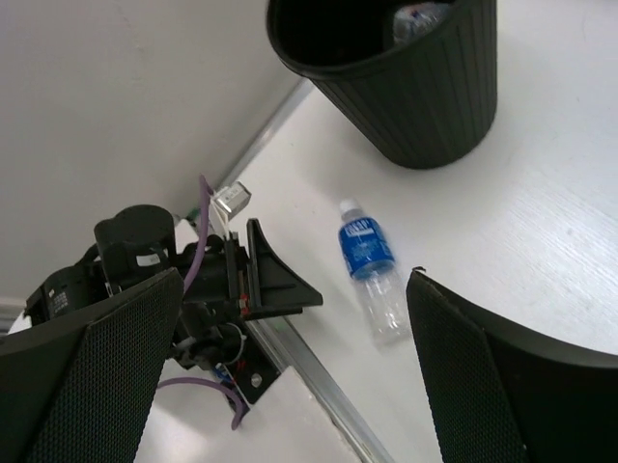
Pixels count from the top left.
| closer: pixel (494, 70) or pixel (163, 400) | Pixel (494, 70) |
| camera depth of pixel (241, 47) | 672mm |
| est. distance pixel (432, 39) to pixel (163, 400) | 698mm |
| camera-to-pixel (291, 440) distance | 540mm |
